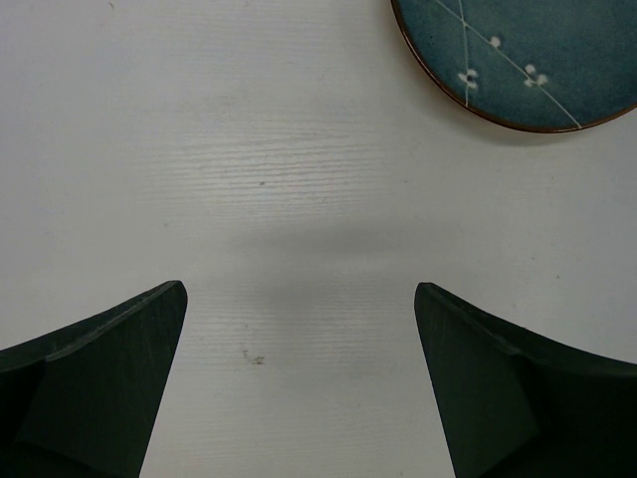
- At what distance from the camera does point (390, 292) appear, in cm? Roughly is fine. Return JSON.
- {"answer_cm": 28}
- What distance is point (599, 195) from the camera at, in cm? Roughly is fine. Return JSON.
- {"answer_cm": 28}
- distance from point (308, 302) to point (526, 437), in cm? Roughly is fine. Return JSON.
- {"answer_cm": 22}
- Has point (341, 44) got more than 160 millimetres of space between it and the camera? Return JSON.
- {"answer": true}
